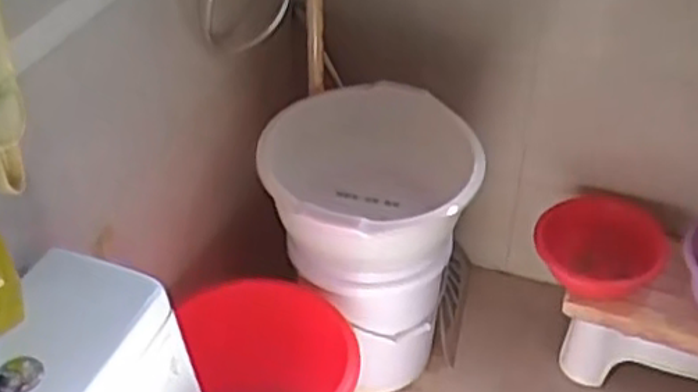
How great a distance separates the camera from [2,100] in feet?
3.330

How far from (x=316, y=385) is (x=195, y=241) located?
38.4 cm

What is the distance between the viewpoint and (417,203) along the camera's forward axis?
2.236m

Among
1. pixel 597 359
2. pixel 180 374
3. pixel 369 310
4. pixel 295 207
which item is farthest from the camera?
pixel 597 359

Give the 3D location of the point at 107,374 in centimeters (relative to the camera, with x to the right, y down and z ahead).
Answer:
(-30.7, 22.8, 112.9)

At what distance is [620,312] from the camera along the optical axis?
178.5cm

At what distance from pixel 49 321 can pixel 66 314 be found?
2.4 centimetres

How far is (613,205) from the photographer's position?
6.430 ft

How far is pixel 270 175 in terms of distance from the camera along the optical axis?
5.283 feet

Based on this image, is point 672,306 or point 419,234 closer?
point 419,234

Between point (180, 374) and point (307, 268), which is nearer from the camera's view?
point (180, 374)

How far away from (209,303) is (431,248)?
1.401 feet

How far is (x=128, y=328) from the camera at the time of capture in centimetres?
118.4

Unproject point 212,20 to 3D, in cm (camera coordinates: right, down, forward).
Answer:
(-25.2, -32.3, 164.2)

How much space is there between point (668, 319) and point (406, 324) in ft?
1.682

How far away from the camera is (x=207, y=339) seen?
1.732m

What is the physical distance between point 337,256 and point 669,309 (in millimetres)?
684

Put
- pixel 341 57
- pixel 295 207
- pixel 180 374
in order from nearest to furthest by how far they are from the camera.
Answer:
pixel 180 374 → pixel 295 207 → pixel 341 57

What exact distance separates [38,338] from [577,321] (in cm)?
117.5

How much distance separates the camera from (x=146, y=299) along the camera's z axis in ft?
3.925

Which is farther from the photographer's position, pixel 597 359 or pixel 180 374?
pixel 597 359

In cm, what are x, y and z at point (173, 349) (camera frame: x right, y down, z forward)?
(-23.8, 20.7, 120.0)

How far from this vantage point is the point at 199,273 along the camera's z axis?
186.4 centimetres
